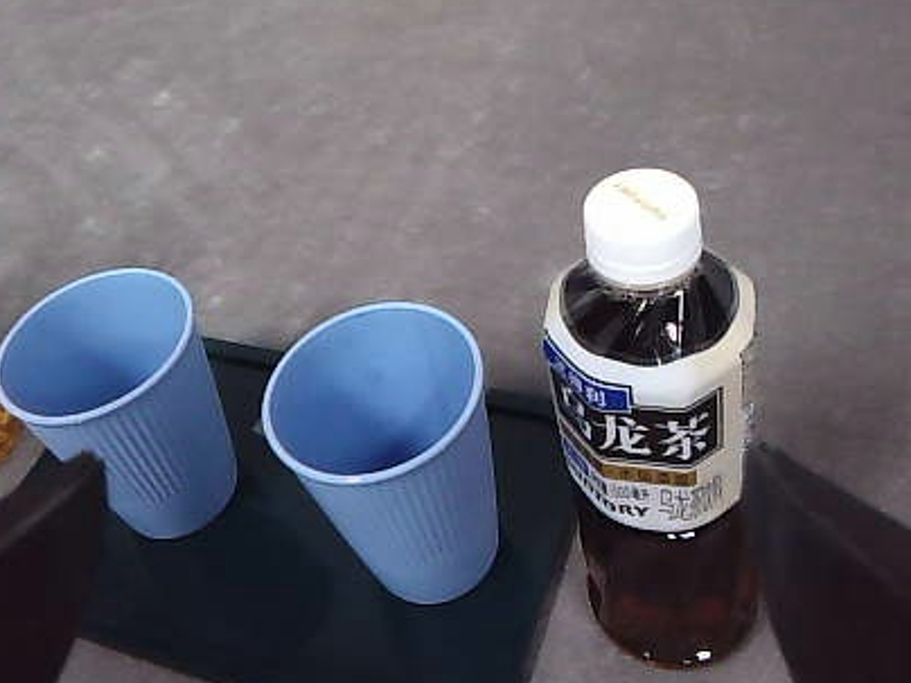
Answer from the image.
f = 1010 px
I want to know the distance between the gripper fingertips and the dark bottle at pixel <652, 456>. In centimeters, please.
18.3 centimeters
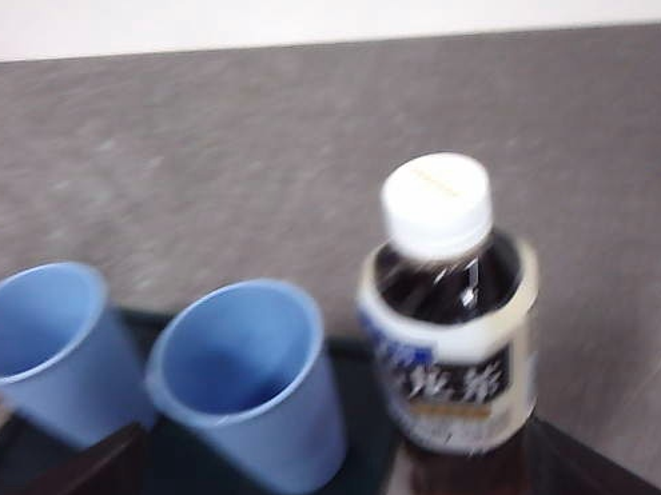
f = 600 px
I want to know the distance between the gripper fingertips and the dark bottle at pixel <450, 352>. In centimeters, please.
7.6 centimeters
